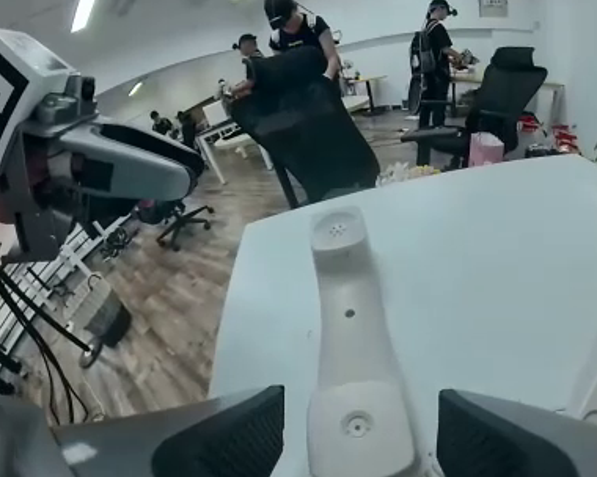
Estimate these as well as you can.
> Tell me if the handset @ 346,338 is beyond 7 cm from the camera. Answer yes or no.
Yes
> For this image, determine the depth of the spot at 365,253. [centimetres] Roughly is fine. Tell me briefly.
Measured from the camera, the spot at 365,253 is 18 cm away.
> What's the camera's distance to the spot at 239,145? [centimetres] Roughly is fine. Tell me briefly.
The camera is separated from the spot at 239,145 by 125 cm.
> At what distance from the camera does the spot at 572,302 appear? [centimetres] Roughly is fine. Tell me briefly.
Along the camera's viewing axis, the spot at 572,302 is 10 cm out.
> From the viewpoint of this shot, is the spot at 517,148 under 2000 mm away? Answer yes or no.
Yes
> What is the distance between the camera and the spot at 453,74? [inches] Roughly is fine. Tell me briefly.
Along the camera's viewing axis, the spot at 453,74 is 76 in out.
